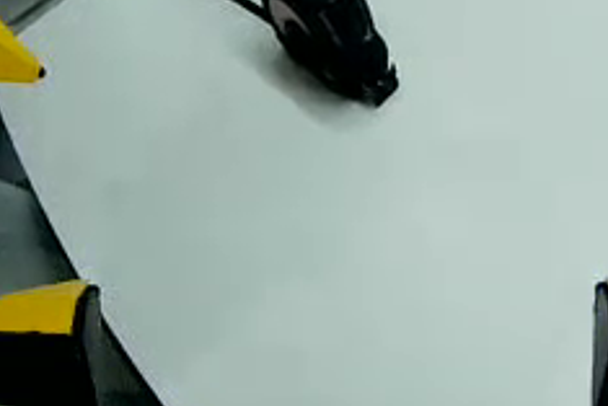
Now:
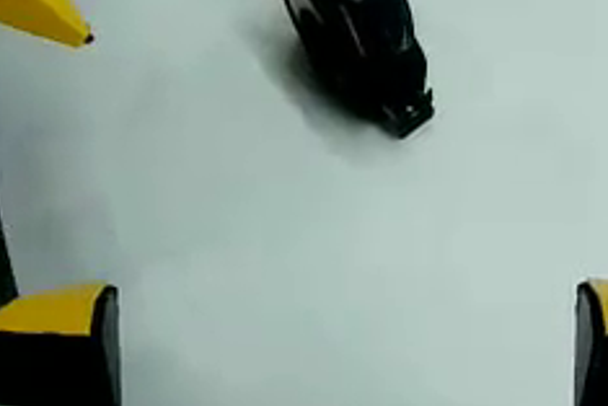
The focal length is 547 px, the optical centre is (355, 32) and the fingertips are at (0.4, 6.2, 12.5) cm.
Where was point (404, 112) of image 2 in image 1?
[376, 86]
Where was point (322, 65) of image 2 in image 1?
[307, 62]
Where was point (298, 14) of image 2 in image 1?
[283, 25]
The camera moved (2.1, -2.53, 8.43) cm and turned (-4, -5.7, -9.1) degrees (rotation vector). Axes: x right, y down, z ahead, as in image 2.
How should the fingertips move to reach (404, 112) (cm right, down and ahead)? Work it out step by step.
Match in image 1: (376, 86)
Lens distortion: small
Corrected for the turn = (376, 86) rotated by (4, 5.7, 9.1) degrees = (425, 55)
Disparity in y = 55 − 112 = -57 px
Pixels from centre = 55 − 32 = 23 px
Depth = (focal length × move down − pixels from centre × move ahead) / disparity = (547 × (-2.53) − 23 × 8.43) / (-57) = (-1383.91 − 193.89) / (-57) = -1577.8 / (-57) = 27.7 cm
Right of the camera = (x − centre x) × depth / focal length = (404 − 355) × 27.7 / 547 = 2.5 cm
Down from the camera = (y − centre y) × depth / focal length = (112 − 32) × 27.7 / 547 = 4.1 cm
Offset = (right, down, depth) − fingertips = (2.5, 4.1, 27.7) − (0.4, 6.2, 12.5) = (2.1, -2.1, 15.2) cm
Between the fingers? no
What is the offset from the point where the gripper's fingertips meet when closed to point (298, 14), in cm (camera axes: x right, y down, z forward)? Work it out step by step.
Match in image 1: (283, 25)
Lens distortion: small
Corrected for the turn = (283, 25) rotated by (4, 5.7, 9.1) degrees = (342, -20)
Disparity in x = 342 − 298 = 44 px
Pixels from centre = 342 − 355 = -13 px
Depth = (focal length × move right − pixels from centre × move ahead) / disparity = (547 × 2.1 − (-13) × 8.43) / 44 = (1148.7 − (-109.59)) / 44 = 1258.29 / 44 = 28.6 cm
Right of the camera = (x − centre x) × depth / focal length = (298 − 355) × 28.6 / 547 = -3.0 cm
Down from the camera = (y − centre y) × depth / focal length = (14 − 32) × 28.6 / 547 = -0.9 cm
Offset = (right, down, depth) − fingertips = (-3.0, -0.9, 28.6) − (0.4, 6.2, 12.5) = (-3.4, -7.1, 16.1) cm
Between the fingers? no
